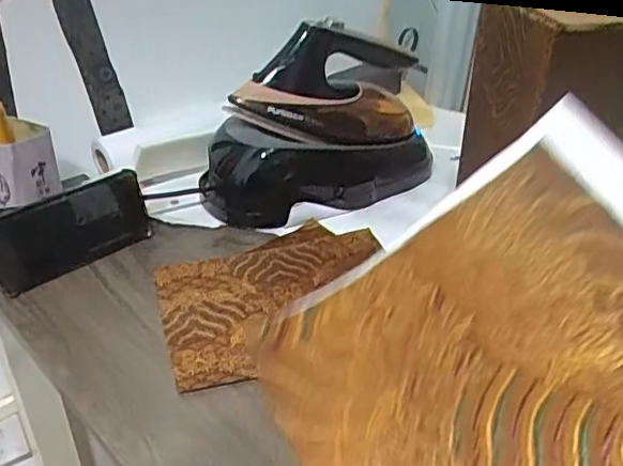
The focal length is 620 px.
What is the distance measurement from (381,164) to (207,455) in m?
0.441

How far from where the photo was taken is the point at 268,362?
227mm

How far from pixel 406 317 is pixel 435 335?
14 millimetres

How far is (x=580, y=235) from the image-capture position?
20.4 cm

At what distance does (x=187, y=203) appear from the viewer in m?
0.762

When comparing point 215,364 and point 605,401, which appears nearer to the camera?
point 605,401

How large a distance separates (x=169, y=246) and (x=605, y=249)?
1.860ft

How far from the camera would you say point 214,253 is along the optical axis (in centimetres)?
68.5

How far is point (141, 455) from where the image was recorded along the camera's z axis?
17.91 inches

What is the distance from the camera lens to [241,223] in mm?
723

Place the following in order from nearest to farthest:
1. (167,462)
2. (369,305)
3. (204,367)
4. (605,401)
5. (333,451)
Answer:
(605,401)
(333,451)
(369,305)
(167,462)
(204,367)

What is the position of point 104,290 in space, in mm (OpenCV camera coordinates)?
(-209, 58, 630)

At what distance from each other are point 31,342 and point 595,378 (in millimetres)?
508

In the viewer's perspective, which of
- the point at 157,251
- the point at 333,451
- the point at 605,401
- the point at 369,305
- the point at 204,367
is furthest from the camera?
the point at 157,251

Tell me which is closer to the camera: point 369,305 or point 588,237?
point 588,237

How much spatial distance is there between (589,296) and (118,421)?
15.79 inches

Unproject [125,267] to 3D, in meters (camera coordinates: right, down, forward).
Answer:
(-0.197, 0.037, 0.663)

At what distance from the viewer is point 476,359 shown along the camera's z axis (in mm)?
208

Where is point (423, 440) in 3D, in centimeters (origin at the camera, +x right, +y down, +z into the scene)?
(3.7, 6.8, 20.5)

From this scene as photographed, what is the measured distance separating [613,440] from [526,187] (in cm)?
8.5

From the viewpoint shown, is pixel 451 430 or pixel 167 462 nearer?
pixel 451 430

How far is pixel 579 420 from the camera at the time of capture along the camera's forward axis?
0.188 m

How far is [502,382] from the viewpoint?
0.202 metres
